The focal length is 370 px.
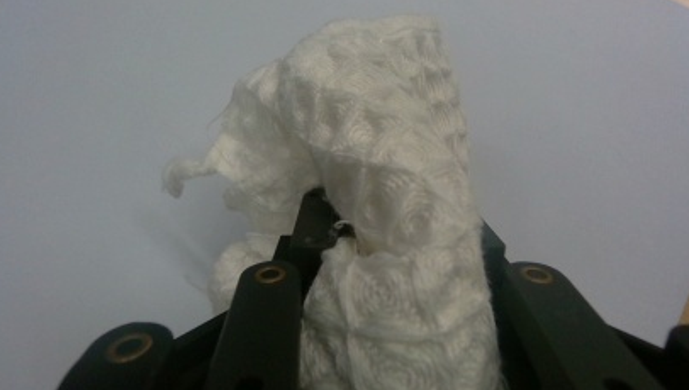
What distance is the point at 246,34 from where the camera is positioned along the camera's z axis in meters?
0.246

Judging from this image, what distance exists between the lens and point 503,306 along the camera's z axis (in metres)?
0.071

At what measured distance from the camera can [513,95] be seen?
23.5 centimetres

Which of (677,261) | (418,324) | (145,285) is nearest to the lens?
(418,324)

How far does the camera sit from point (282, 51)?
0.240m

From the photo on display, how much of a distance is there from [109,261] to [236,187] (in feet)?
0.310

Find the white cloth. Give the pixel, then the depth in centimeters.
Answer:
(387,185), 7.5 centimeters

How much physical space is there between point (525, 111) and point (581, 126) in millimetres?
35

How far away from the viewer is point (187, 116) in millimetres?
213

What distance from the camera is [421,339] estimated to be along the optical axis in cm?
6.4

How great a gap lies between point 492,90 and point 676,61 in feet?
0.475

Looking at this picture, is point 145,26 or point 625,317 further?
point 145,26

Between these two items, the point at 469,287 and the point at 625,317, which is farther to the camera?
the point at 625,317

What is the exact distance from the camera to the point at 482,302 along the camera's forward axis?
0.228 ft

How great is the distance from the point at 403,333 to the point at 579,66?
0.266 metres

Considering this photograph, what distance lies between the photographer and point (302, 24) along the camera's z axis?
25.4 cm

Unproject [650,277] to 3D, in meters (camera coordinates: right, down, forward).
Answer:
(0.154, 0.042, 0.184)

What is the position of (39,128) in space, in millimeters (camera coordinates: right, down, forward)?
(-168, -37, 203)
